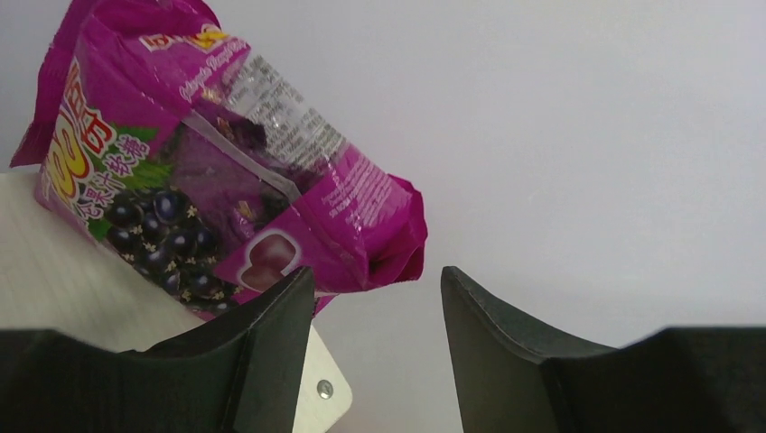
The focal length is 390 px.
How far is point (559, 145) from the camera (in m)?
0.293
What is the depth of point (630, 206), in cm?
31.2
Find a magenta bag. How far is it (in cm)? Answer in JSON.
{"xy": [203, 175], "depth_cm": 14.7}
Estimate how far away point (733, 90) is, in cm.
26.6
